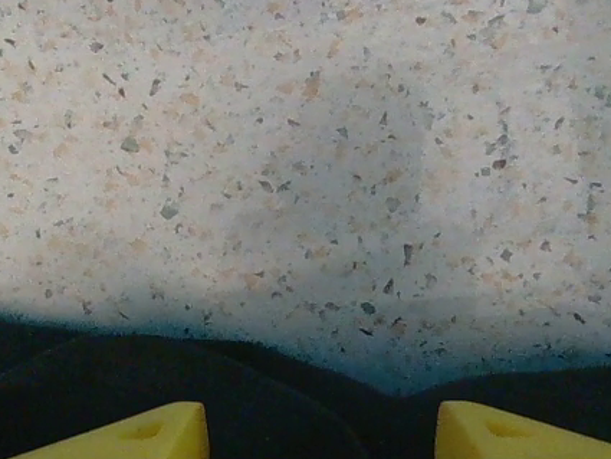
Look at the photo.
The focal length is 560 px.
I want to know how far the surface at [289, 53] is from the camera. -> approximately 0.121m
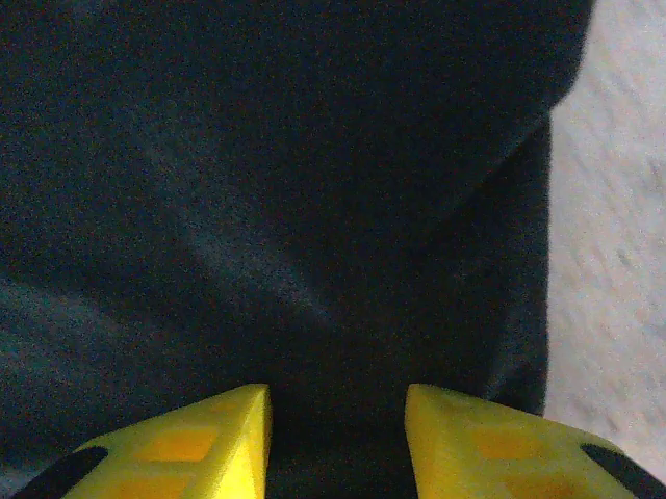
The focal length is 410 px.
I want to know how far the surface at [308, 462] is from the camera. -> approximately 0.104m
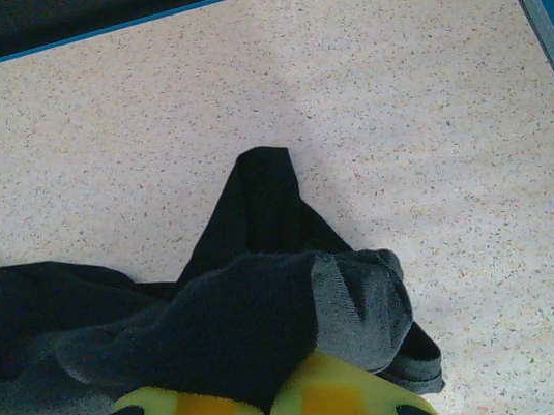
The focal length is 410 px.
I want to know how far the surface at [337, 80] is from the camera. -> approximately 0.432m
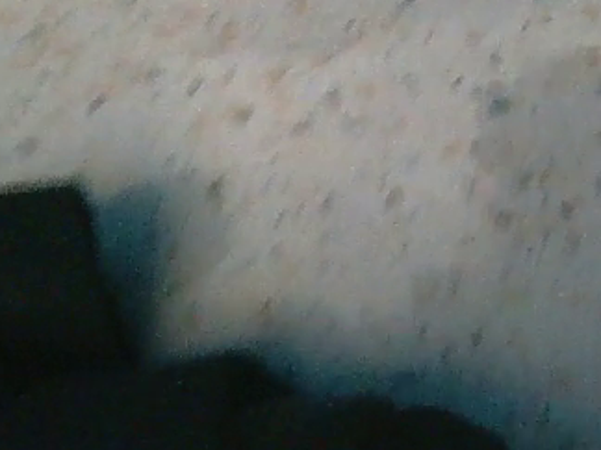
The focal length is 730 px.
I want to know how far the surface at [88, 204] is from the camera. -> approximately 0.127m
